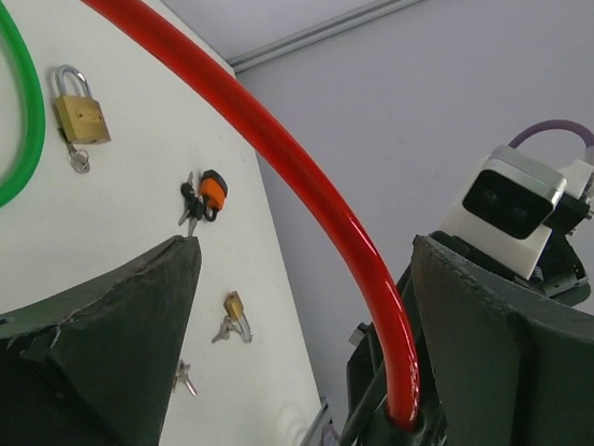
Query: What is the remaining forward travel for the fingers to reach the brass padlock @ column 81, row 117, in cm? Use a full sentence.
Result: Looking down the gripper's axis, the fingertips are behind the brass padlock @ column 81, row 117 by 20.1 centimeters.
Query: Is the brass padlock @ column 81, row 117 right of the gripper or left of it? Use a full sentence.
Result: Horizontally, the brass padlock @ column 81, row 117 is offset from the gripper to the left.
